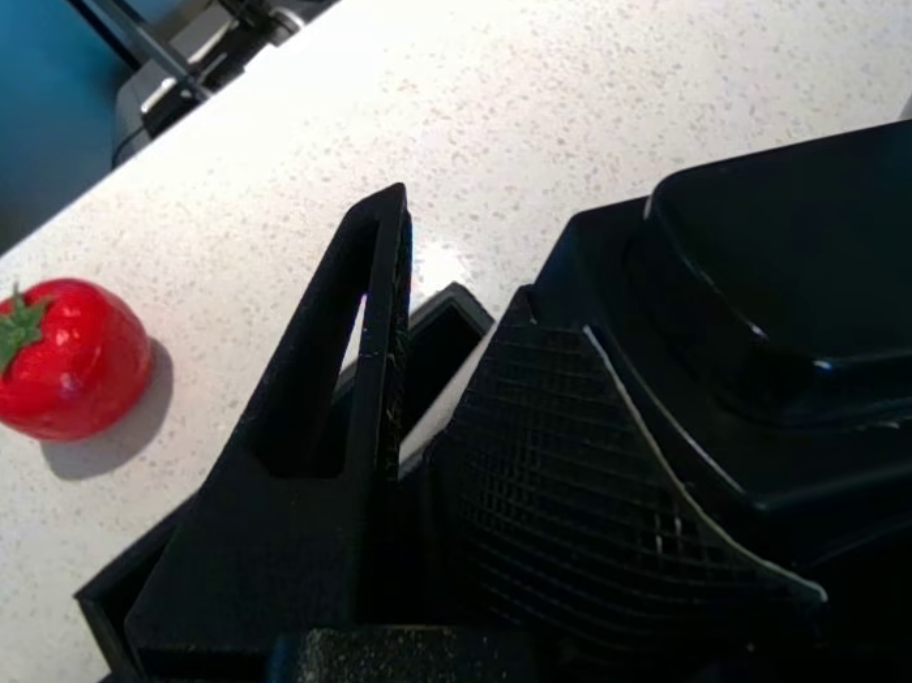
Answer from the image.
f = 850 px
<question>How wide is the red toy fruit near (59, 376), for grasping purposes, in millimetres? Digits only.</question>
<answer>74</answer>
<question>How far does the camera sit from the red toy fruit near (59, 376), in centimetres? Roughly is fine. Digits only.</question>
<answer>38</answer>
